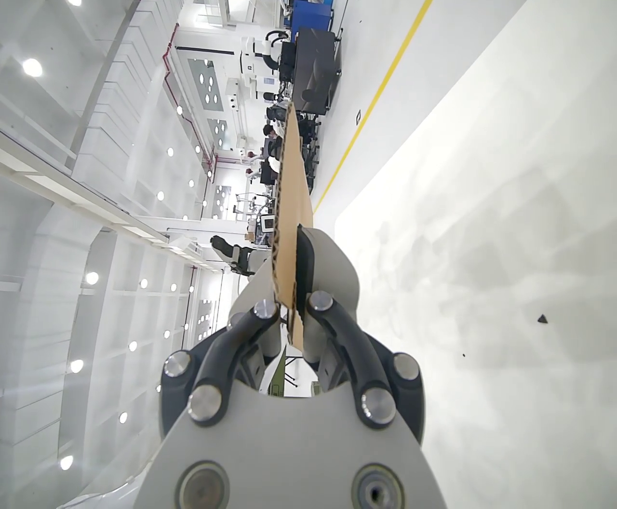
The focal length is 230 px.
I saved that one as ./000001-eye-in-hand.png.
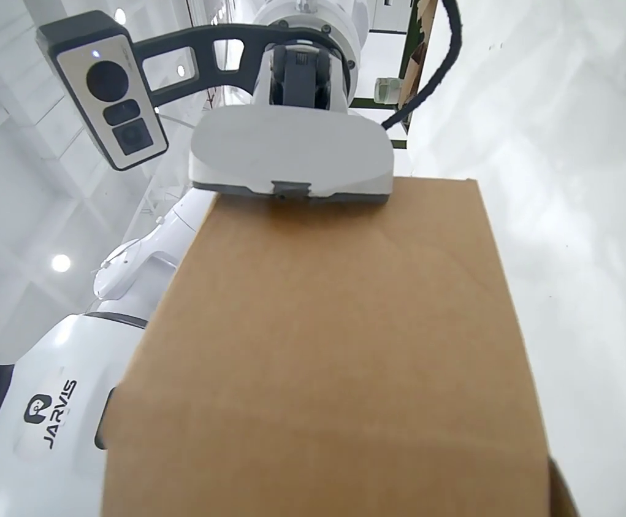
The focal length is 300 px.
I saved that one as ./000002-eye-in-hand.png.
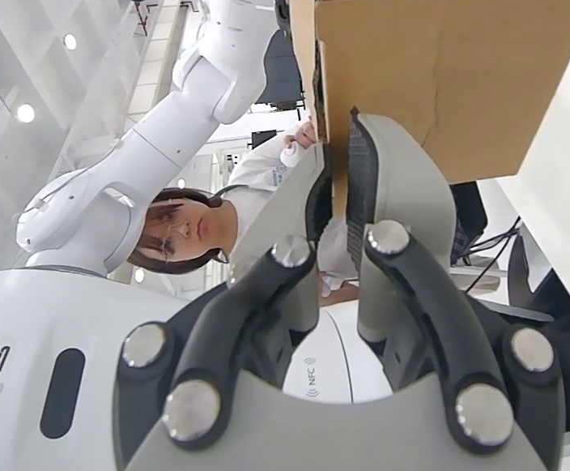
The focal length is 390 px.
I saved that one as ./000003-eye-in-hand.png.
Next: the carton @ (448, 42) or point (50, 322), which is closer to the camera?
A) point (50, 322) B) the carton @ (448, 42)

B

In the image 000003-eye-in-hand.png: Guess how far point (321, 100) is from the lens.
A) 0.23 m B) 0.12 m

B

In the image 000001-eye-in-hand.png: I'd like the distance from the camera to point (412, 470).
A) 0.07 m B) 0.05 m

B

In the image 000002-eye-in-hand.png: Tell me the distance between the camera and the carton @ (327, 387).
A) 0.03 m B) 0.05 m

B

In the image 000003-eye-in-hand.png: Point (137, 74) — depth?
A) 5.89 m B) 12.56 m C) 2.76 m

A

